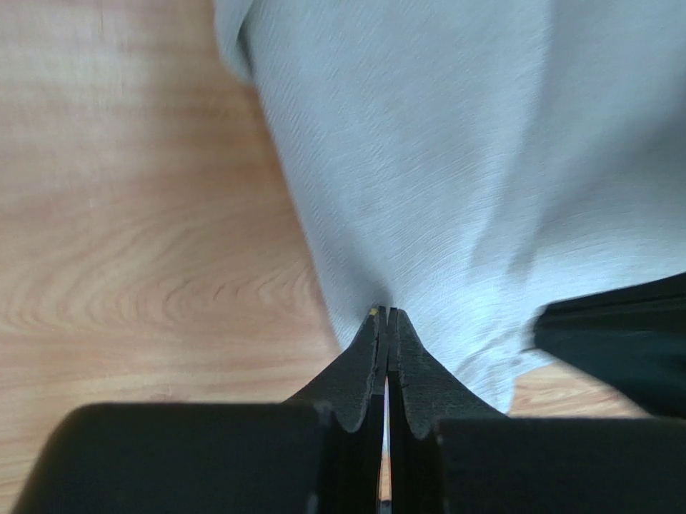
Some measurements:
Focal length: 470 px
How far does the surface at 387,177 lie from the point of view of this shot? Tell me briefly. -> Looking through the camera, the surface at 387,177 is about 15.3 centimetres away.
Taking 40 centimetres as the threshold, is the surface at 101,345 beyond it from the camera? -> No.
Is the surface at 589,316 in excess of 20 centimetres from the lens? -> No.
Find the distance between the surface at 267,220 and the camera. Tell me briefly. -> Along the camera's viewing axis, the surface at 267,220 is 15.2 centimetres out.
Judge whether the surface at 73,177 lies more than 8 centimetres away from the camera. -> Yes.
